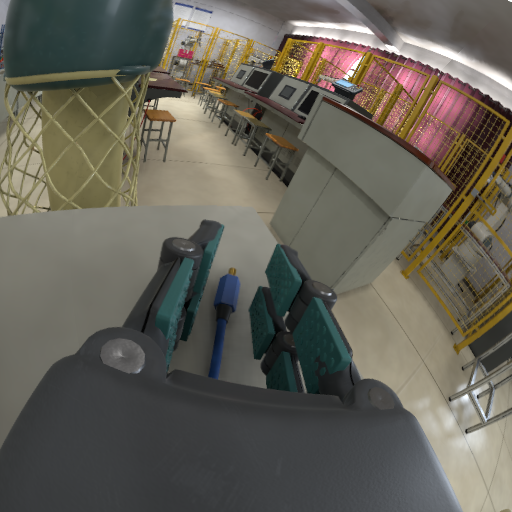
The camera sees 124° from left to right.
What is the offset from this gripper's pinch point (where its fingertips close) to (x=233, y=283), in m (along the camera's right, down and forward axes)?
(-0.005, 0.004, 0.037)

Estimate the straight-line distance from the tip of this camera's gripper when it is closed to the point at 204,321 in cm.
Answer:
4.3

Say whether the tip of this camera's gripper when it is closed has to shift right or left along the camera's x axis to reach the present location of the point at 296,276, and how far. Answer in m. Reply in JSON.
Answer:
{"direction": "right", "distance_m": 0.028}

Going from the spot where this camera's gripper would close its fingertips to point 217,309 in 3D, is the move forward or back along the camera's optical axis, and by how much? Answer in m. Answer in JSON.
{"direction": "forward", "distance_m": 0.023}

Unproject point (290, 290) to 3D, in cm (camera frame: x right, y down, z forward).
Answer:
(1.5, 1.5, 9.9)

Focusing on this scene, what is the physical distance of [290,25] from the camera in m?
5.273

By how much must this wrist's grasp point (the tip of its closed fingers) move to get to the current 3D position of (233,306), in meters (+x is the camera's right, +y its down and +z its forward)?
(-0.004, 0.018, 0.025)

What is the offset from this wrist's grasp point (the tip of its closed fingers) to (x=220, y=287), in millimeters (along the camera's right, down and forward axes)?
(-14, 6, 35)

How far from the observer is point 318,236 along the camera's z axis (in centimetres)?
136.9

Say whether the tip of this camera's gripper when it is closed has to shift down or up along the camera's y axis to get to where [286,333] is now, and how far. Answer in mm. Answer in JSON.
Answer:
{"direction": "down", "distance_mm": 22}

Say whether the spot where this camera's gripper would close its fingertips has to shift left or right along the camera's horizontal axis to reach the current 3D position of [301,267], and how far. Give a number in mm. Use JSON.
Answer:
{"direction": "right", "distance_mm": 33}

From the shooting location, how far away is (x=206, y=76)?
5887mm

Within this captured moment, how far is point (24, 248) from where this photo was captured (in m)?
0.121

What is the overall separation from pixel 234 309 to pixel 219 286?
21mm

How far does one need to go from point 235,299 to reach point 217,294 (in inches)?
0.51

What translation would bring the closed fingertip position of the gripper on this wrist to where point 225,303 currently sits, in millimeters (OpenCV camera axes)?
(-9, 15, 23)

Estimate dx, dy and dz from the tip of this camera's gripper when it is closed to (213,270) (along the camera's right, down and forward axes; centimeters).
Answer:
(-2.3, -0.4, 5.7)

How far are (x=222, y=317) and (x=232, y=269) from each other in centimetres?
4.5

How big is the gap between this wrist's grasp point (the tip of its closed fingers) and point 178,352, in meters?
0.056

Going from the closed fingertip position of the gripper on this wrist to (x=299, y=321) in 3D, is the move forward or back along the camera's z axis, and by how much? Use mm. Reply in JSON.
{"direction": "back", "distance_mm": 34}
